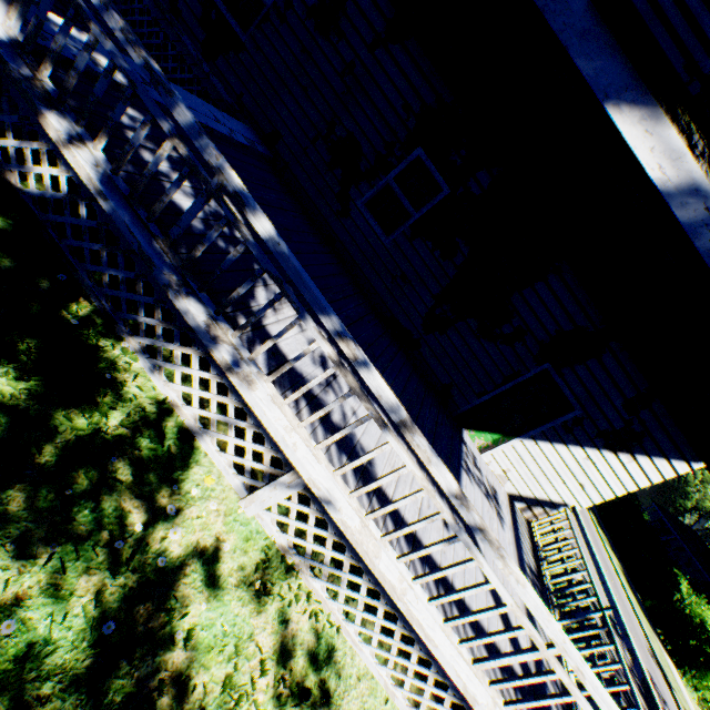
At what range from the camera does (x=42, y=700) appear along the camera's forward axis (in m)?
2.05

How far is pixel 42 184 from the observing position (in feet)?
13.0

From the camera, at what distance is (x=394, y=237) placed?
7383 mm

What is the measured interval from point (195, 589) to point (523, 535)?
6.72 meters

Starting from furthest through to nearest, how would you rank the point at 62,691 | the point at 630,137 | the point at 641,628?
the point at 641,628
the point at 62,691
the point at 630,137

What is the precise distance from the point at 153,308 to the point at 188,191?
4.91ft

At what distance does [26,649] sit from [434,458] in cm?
289

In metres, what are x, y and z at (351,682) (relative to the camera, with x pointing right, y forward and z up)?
(-0.04, 3.63, -3.36)

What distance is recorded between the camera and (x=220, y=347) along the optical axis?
317 cm

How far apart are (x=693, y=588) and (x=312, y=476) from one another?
31.5m

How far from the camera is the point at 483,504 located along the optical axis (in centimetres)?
649

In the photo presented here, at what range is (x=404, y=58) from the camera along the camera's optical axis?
650 centimetres

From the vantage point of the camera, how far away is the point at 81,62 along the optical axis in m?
3.02

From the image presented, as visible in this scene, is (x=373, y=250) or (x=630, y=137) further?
(x=373, y=250)

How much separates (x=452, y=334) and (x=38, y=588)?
6952mm

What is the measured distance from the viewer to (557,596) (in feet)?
25.9

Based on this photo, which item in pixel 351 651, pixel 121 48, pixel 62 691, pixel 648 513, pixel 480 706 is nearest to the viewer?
pixel 62 691

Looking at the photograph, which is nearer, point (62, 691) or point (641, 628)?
point (62, 691)

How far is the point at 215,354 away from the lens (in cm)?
318

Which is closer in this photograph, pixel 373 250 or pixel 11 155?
pixel 11 155

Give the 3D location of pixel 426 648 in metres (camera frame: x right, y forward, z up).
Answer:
(0.73, 3.62, -2.99)

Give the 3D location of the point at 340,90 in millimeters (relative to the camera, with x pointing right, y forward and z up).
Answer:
(-293, 6957, 5185)

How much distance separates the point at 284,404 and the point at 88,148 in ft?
9.53
